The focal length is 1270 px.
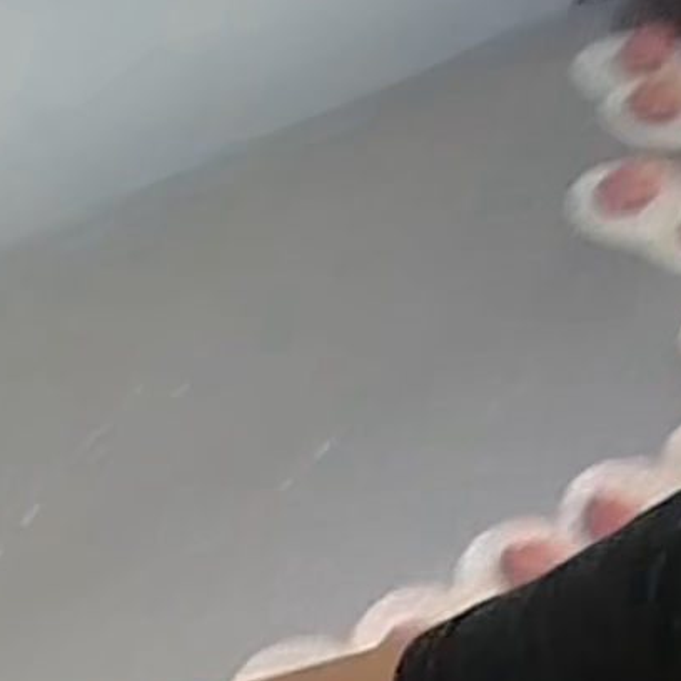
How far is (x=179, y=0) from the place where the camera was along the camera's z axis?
0.784 metres

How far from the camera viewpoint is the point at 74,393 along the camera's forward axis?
2.510 ft

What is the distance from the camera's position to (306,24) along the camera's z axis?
0.880 metres

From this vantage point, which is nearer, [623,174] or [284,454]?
[284,454]

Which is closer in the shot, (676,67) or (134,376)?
(134,376)

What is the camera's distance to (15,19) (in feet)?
2.447

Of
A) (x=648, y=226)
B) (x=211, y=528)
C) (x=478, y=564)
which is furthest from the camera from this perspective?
(x=648, y=226)

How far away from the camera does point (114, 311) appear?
2.638 feet

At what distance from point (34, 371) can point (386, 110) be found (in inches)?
12.92

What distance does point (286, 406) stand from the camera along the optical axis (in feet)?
2.561

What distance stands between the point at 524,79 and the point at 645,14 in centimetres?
10.7

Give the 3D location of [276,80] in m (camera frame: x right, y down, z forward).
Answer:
(-0.048, -0.189, 0.945)

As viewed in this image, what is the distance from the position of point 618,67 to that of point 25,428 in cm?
49.8

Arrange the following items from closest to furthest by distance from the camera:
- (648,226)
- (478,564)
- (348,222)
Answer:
(478,564) < (648,226) < (348,222)

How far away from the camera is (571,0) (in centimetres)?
103.2

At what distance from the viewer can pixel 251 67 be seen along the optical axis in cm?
91.2

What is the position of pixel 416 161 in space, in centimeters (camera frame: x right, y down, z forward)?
(5.5, -13.1, 95.5)

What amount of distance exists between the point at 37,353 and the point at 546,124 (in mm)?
434

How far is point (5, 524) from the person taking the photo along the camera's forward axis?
0.738 m

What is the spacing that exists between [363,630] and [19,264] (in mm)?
437

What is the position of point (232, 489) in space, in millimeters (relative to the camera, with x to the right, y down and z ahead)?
(-65, 90, 759)

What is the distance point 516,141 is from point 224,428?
357 mm

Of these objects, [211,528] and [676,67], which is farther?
[676,67]
